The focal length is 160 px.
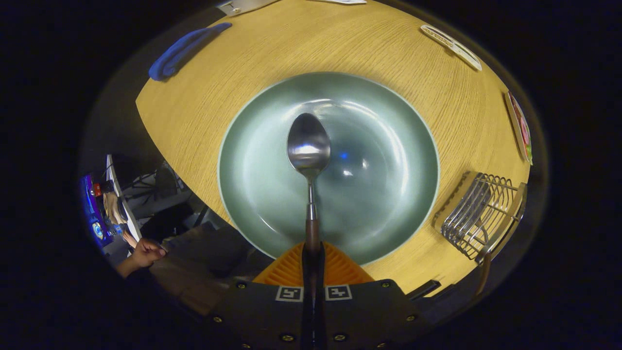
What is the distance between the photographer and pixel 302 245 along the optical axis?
0.431ft

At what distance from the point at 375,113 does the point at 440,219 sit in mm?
157

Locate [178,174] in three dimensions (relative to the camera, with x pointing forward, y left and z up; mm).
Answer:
(174, 204, 12)

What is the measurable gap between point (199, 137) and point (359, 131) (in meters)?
0.194

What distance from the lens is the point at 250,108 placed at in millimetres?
121

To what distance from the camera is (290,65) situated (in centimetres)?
13.5

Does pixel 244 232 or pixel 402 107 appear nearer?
pixel 402 107

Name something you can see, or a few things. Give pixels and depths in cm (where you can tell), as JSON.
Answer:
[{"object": "blue cloth", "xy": [184, 48]}, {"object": "metal spoon", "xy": [308, 148], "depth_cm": 12.9}, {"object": "grey-green plate", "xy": [388, 146], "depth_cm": 13.7}, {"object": "wooden table", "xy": [204, 112], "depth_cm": 15.5}, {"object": "small picture card", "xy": [520, 127]}, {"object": "wire cutlery holder", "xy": [478, 214]}]

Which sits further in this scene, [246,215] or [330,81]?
[246,215]

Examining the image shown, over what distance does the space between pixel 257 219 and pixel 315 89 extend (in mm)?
160

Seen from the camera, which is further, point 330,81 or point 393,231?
point 393,231

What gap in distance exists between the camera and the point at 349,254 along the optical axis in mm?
150

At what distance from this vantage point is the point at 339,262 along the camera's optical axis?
0.102 metres

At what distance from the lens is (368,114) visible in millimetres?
132

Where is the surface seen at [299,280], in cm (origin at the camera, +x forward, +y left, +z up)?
(8.2, 1.0, -7.1)

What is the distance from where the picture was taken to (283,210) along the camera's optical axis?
0.158 m

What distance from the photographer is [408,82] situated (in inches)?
4.91

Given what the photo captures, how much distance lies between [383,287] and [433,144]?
13.2 cm
